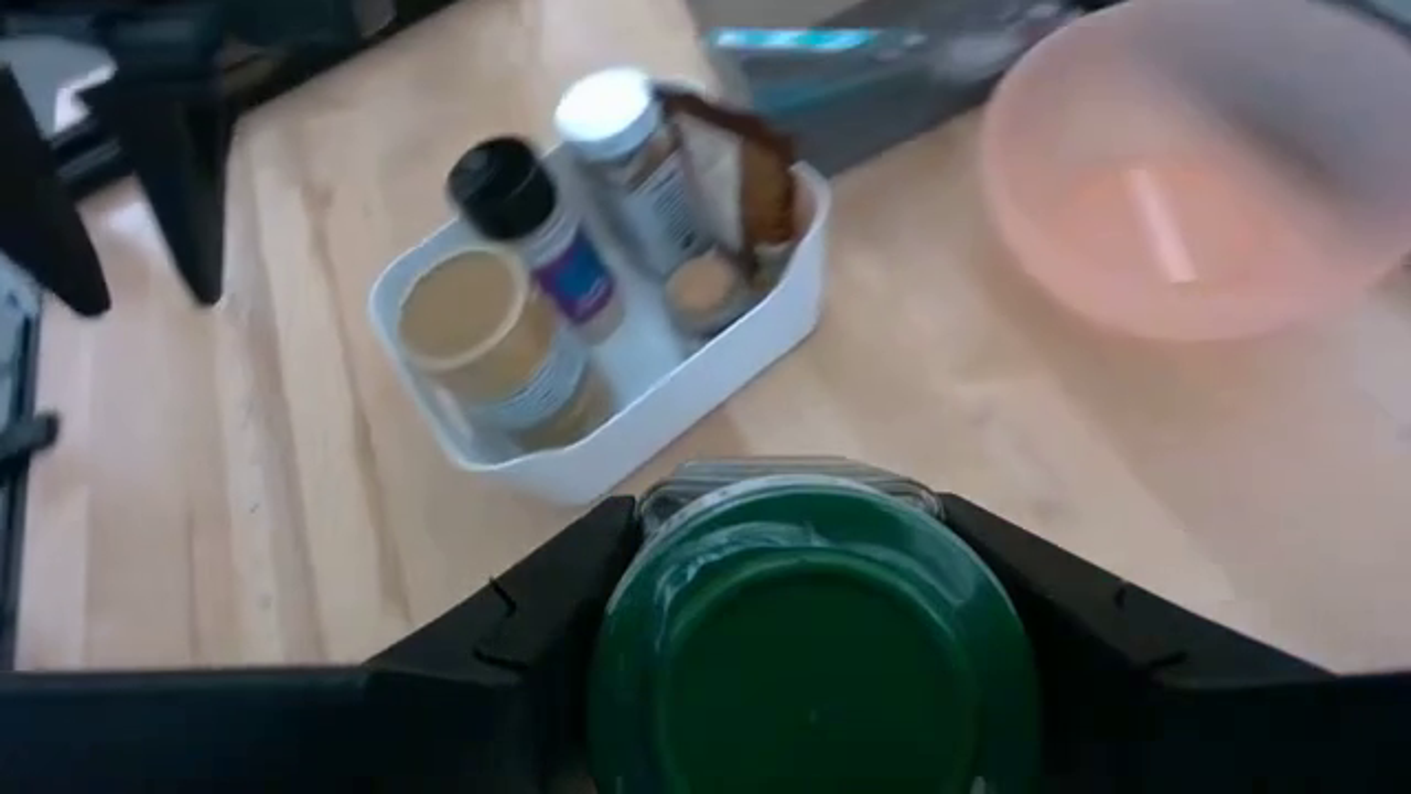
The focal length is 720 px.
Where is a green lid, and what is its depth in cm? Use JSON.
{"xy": [805, 640], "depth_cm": 6.8}
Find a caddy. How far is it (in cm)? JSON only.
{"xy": [607, 331], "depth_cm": 39.4}
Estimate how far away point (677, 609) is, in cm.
6.9
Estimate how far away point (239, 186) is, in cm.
55.1
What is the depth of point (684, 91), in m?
0.300
